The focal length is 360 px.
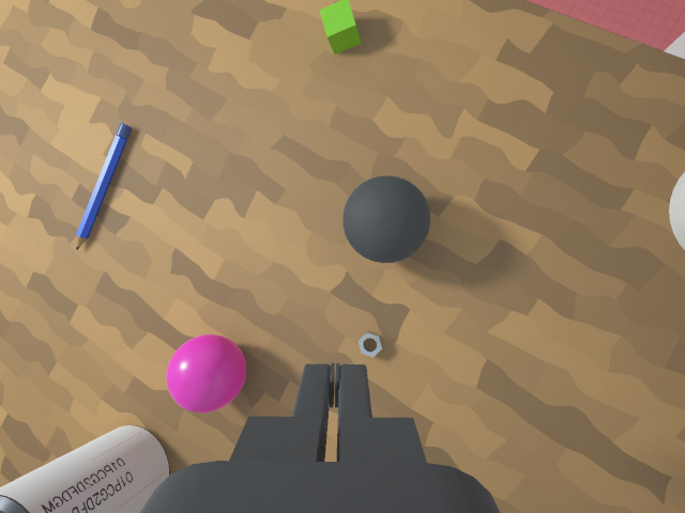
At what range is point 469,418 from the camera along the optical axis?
0.258m

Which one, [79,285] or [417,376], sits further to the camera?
[79,285]

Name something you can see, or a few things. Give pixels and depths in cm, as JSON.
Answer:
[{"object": "ball", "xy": [386, 219], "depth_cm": 21.8}, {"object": "can", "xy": [93, 477], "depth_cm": 25.1}, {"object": "cube", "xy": [339, 26], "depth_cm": 26.8}, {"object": "nut", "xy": [364, 346], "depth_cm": 27.2}, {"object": "pencil", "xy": [103, 184], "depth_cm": 32.9}]

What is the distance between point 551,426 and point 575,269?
108mm

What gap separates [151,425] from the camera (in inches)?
12.45

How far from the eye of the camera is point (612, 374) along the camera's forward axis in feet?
0.786

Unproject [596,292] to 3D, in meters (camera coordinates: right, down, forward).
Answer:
(0.170, 0.024, 0.244)

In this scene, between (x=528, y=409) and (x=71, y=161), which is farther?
(x=71, y=161)

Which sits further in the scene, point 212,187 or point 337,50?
point 212,187

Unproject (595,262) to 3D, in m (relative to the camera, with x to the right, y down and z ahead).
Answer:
(0.170, 0.004, 0.245)

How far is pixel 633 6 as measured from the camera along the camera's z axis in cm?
94.8

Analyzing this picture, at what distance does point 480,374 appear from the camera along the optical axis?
258 millimetres

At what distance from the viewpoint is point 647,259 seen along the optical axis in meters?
0.238

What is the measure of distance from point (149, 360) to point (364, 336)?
19.5 centimetres

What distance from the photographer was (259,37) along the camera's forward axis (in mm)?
308

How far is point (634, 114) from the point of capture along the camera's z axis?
24.3 centimetres

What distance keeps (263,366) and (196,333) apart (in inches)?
2.62

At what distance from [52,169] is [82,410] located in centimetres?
23.1
